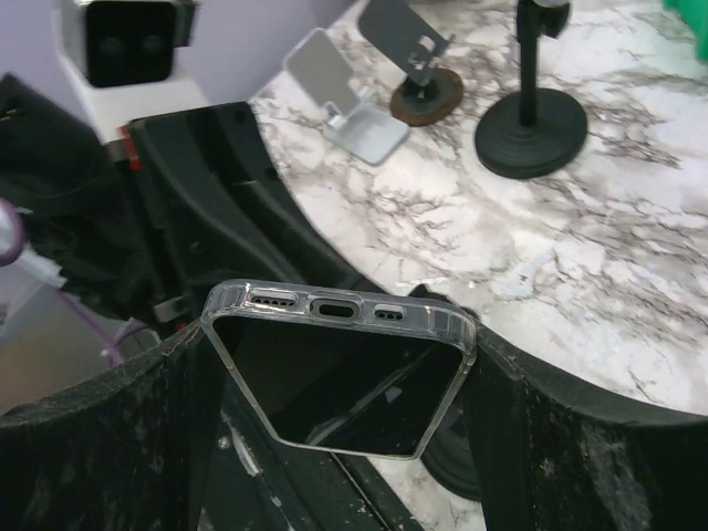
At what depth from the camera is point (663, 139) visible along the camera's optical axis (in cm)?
40.0

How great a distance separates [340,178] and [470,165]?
6.21 inches

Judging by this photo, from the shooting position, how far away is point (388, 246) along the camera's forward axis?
461 mm

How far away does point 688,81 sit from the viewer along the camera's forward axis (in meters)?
0.417

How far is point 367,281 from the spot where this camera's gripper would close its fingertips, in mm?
53

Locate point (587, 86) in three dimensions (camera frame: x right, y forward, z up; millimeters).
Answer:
(246, 459, 194)

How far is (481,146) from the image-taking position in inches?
17.99

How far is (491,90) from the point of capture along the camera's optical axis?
0.508 metres

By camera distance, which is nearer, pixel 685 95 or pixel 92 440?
pixel 92 440

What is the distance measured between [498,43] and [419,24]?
0.125 m

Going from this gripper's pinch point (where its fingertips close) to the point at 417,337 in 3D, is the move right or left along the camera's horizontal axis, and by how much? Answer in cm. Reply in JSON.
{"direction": "right", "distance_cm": 2.1}

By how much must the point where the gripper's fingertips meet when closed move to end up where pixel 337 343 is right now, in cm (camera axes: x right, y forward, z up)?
(0.1, -3.3, 0.0)

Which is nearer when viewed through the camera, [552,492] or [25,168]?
[552,492]

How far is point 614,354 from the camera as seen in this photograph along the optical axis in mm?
335

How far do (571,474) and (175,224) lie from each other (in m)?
0.181

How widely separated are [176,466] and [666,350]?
1.167 feet

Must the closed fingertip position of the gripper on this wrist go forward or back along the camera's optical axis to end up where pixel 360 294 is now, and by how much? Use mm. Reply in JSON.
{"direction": "back", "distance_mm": 39}

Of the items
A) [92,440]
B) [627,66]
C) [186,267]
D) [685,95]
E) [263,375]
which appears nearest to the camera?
[92,440]

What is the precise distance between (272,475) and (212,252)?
0.272m

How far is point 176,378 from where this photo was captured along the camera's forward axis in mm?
100

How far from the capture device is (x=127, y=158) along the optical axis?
0.188 metres

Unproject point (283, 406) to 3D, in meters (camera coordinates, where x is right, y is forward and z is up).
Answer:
(-0.026, 0.152, -0.049)

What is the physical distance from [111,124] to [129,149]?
1.4 centimetres

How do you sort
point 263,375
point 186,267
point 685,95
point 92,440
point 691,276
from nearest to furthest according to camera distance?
point 92,440
point 263,375
point 186,267
point 691,276
point 685,95

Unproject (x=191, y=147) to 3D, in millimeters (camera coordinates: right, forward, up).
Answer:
(-73, 190, 53)

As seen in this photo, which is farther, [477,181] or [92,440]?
[477,181]

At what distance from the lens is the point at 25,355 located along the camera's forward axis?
607mm
